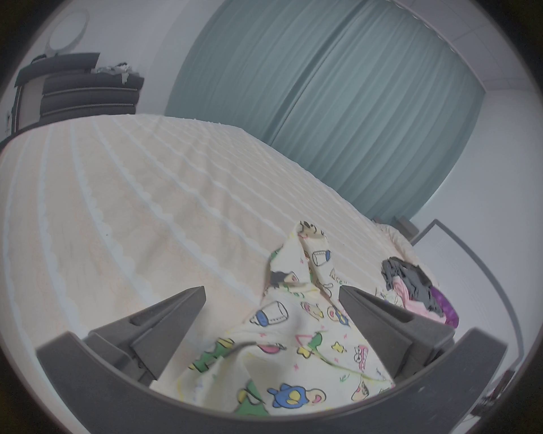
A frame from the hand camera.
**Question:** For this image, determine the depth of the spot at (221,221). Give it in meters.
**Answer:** 0.23 m.

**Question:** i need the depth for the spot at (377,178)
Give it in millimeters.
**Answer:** 1223 mm.

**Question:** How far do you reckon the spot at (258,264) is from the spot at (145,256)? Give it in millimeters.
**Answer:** 146 mm.

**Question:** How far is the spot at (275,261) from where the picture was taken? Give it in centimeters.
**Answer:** 18 cm.

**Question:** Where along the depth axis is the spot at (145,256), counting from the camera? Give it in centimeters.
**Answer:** 13 cm.

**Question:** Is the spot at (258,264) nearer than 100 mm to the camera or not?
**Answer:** No.

